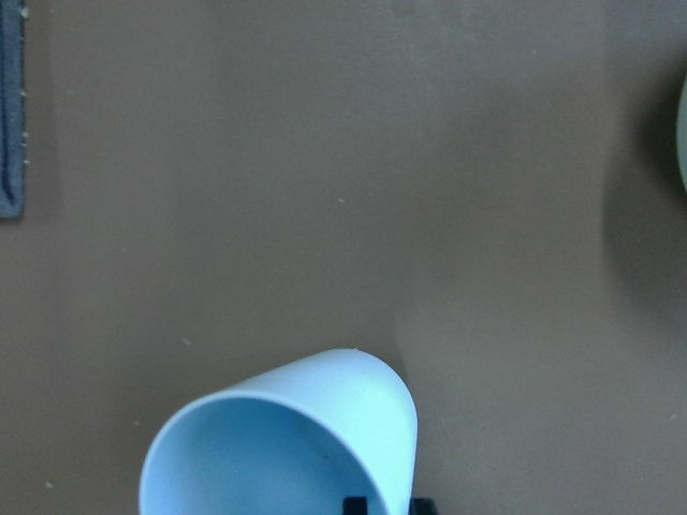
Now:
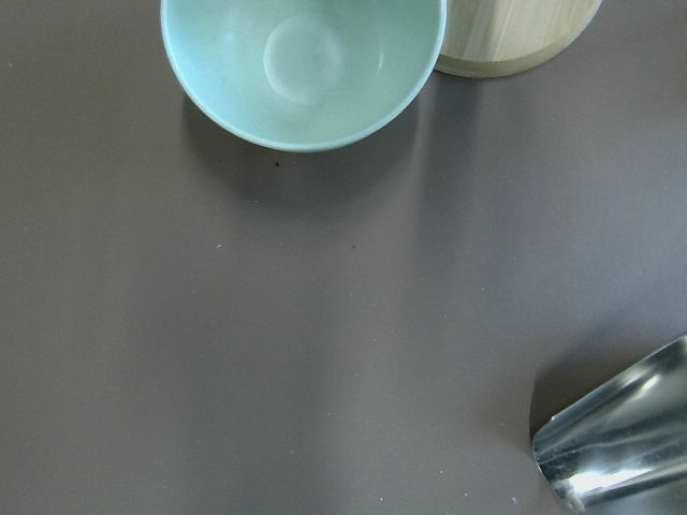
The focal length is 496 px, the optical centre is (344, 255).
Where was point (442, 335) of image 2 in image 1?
out of view
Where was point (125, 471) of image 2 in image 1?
out of view
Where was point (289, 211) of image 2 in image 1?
out of view
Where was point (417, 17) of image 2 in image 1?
out of view
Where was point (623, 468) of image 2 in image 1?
out of view
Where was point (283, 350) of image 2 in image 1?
out of view
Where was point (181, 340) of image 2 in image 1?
out of view
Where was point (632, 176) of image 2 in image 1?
out of view
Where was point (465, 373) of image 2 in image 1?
out of view
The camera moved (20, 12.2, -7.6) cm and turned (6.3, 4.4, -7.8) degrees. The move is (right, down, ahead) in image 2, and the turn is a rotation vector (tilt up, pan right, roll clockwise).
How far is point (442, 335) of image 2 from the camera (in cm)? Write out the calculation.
In image 1: out of view, so can't triangulate
Depth by eye ≈ 28.8 cm
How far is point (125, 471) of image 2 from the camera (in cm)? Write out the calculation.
In image 1: out of view, so can't triangulate
Depth by eye ≈ 28.8 cm
